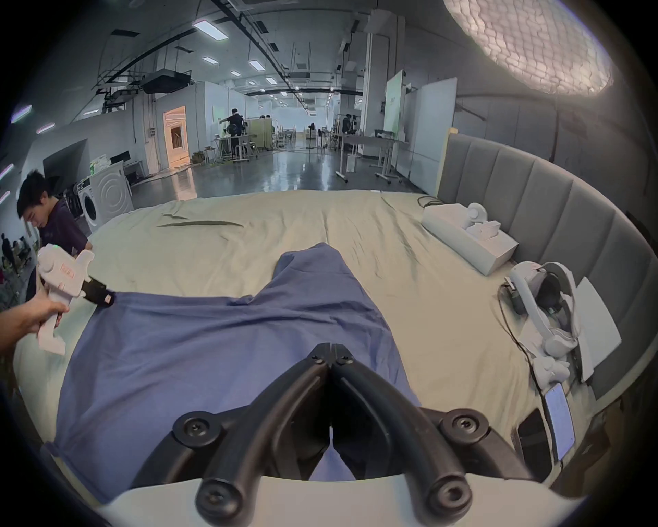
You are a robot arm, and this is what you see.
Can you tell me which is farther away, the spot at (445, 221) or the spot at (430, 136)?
The spot at (430, 136).

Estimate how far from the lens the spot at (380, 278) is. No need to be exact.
About 39 cm.

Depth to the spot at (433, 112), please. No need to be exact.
About 196 cm.

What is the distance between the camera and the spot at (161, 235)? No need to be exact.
About 49 cm.

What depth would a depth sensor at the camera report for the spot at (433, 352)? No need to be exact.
About 26 cm.

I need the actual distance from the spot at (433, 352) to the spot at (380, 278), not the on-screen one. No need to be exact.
About 18 cm.

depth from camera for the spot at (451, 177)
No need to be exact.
About 74 cm.

